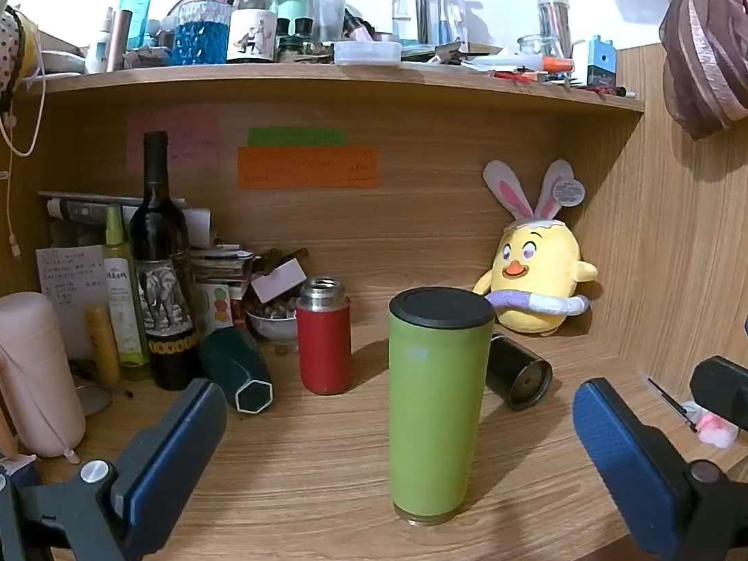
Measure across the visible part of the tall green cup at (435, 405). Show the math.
Actual size ≈ 6.0 cm
Edges: (389, 405), (481, 405)
Size in pixels = 481 - 389 = 92 px
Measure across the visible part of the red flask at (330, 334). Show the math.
Actual size ≈ 5.9 cm
Edges: (297, 336), (351, 334)
Size in pixels = √((351 - 297)² + (336 - 334)²) = 54 px
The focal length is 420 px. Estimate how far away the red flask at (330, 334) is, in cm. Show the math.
Distance from the camera = focal length × actual size / size in pixels = 420 × 5.9 / 54 = 45.9 cm
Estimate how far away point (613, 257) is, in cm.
57.5
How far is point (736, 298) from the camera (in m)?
0.361
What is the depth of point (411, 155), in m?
0.646
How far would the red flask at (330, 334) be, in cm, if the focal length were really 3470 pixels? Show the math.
Distance from the camera = focal length × actual size / size in pixels = 3470 × 5.9 / 54 = 379.1 cm
